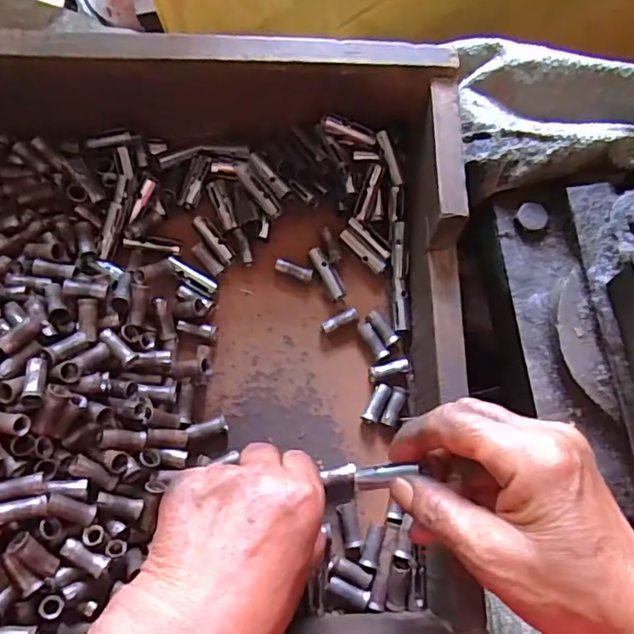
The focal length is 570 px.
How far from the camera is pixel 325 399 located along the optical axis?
0.366 metres

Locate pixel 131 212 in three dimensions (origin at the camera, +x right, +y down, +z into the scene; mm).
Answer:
(-119, -67, 367)

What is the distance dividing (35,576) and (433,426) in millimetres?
208

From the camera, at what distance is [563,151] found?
0.343 m

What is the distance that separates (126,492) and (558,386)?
0.254 meters

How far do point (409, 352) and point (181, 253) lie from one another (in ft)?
0.531

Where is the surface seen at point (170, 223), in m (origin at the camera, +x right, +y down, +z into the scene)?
(-0.097, -0.062, 0.378)

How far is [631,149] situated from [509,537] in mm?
248

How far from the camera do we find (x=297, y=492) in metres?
0.270

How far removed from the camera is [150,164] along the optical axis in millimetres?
378

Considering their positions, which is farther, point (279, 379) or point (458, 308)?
point (279, 379)

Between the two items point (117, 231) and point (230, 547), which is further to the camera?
point (117, 231)

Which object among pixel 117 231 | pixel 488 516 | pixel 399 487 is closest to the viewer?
pixel 488 516

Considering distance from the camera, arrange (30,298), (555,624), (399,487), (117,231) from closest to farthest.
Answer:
(555,624) → (399,487) → (30,298) → (117,231)

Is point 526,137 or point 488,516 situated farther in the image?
point 526,137

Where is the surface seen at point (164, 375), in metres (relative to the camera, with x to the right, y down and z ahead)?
(-0.094, 0.036, 0.352)

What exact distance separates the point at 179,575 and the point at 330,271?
0.203 meters

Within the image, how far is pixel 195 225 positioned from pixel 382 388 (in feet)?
0.529

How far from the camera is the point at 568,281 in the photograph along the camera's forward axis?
1.118 ft

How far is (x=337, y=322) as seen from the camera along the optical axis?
1.197ft

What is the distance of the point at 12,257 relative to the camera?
1.133ft

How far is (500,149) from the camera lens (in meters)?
0.353

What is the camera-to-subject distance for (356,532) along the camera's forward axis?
13.48 inches
